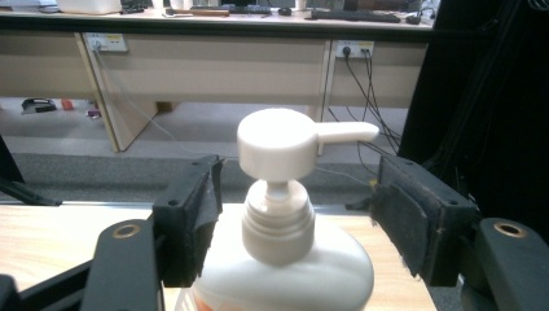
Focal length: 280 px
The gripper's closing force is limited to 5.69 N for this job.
1. What is the depth value of the spot at pixel <198, 131>? A rough figure will do.
About 1.9m
2. Tell me which of the pump bottle at <281, 214> and the spot at pixel <496, 174> is more distant from the lens.
The spot at pixel <496, 174>
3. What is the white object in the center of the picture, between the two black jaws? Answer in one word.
Bottle
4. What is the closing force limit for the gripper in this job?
The closing force is limited to 5.69 N.
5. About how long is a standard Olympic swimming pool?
50 meters
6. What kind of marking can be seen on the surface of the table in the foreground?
The tabletop has a pale, light wood-like finish.
7. Where along the depth axis is the spot at pixel <20, 38>, counting from the camera? A rough figure will do.
About 1.3m
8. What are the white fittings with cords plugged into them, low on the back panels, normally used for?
Supplying electrical power
